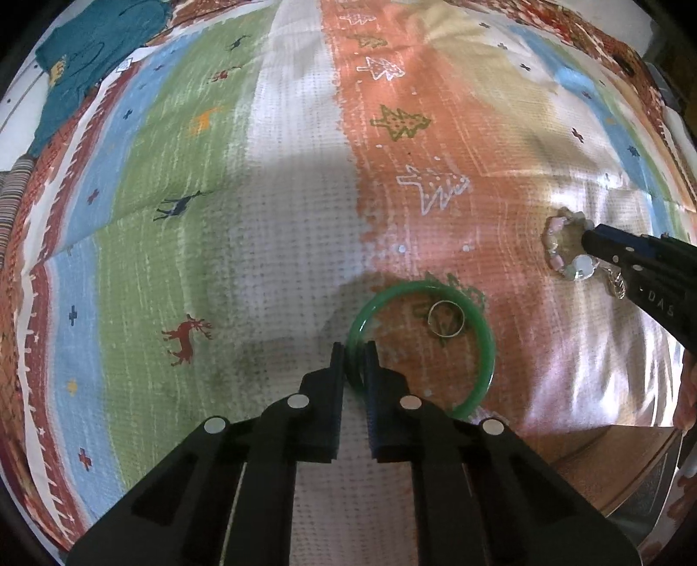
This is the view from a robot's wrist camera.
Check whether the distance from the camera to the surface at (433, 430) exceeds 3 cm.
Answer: Yes
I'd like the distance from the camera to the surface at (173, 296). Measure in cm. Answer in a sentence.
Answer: The distance between the lens and the surface at (173, 296) is 12.0 cm.
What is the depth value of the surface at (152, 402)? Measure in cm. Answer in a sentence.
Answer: The camera sees the surface at (152, 402) at a depth of 10.9 cm.
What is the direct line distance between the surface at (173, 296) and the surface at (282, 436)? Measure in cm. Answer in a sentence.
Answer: The actual distance between the surface at (173, 296) and the surface at (282, 436) is close to 10.2 cm.
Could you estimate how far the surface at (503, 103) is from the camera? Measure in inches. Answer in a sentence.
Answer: The surface at (503, 103) is at a depth of 6.4 in.
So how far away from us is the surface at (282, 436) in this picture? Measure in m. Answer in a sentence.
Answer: Relative to the camera, the surface at (282, 436) sits at a depth of 0.063 m.
